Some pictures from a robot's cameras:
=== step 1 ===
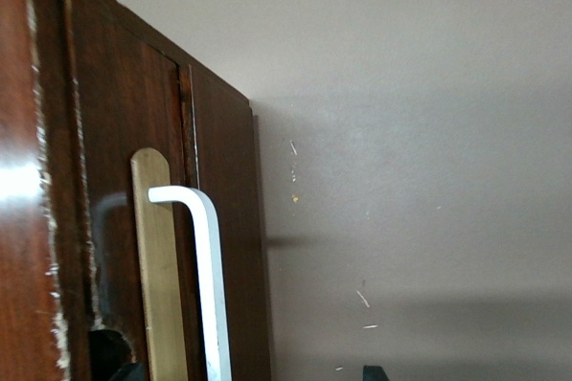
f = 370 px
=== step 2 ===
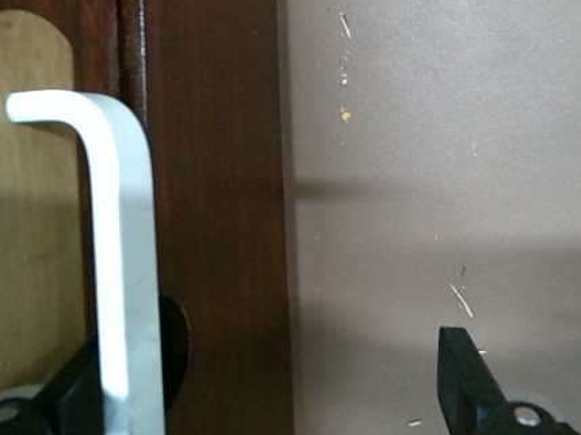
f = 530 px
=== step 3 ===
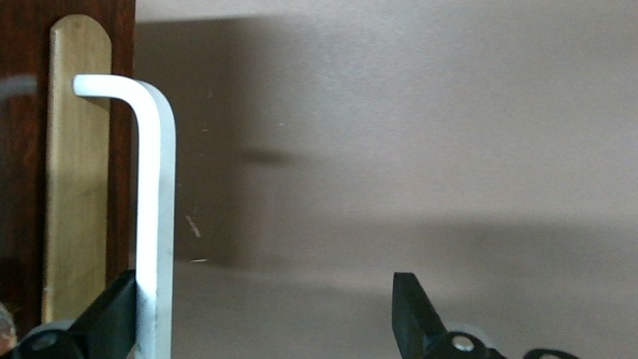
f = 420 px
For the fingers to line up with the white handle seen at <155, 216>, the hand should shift 3.7 cm left.
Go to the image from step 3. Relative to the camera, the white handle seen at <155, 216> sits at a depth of 13.8 cm.
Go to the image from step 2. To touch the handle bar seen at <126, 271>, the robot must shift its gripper 3.2 cm left, 3.7 cm up and 4.4 cm back.
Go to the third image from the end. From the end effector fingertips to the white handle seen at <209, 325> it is 3.2 cm.
